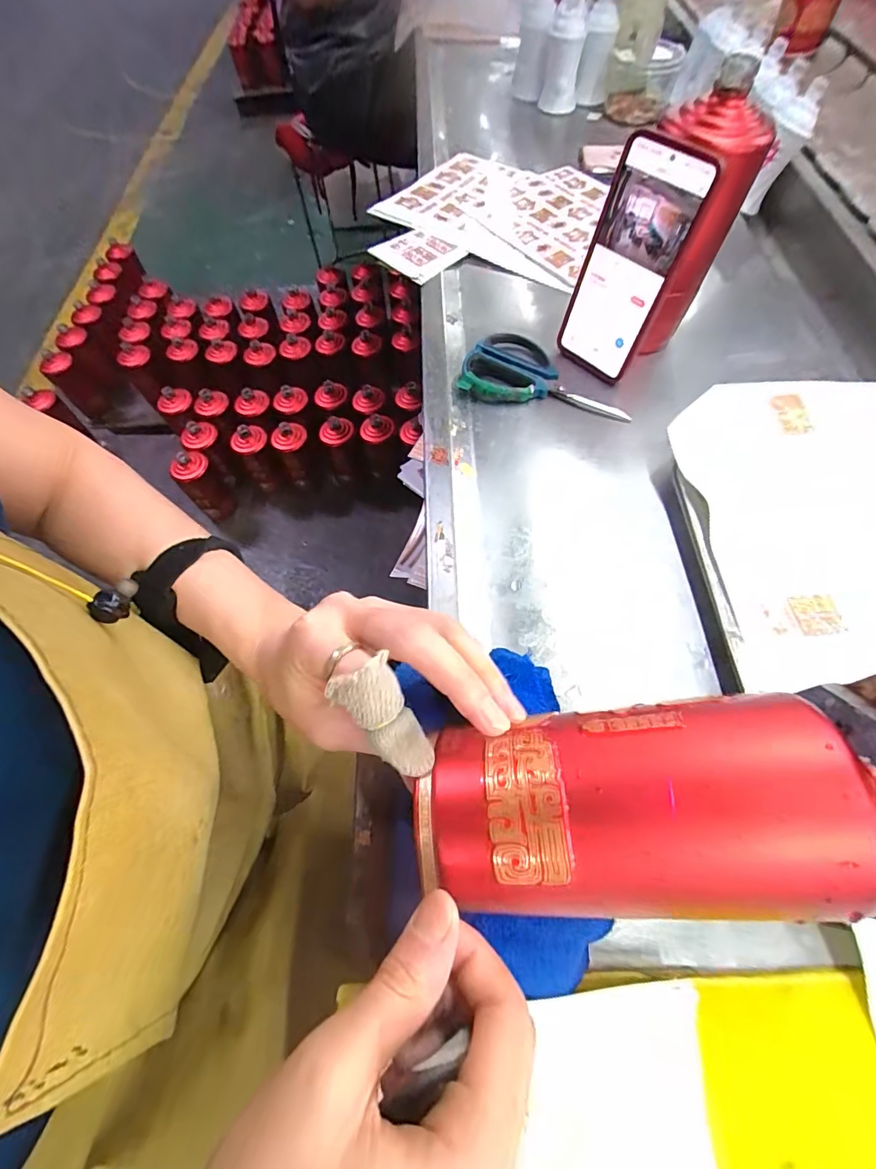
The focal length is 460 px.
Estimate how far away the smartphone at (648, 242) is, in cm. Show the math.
Edges: (678, 142), (581, 367)
Real span parallel to the image plane ≈ 21.5 cm
Apparent span = √((678 − 581)² + (367 − 142)²) = 245 px
Distance = focal length × real span / apparent span = 460 × 21.5 / 245 = 40.4 cm
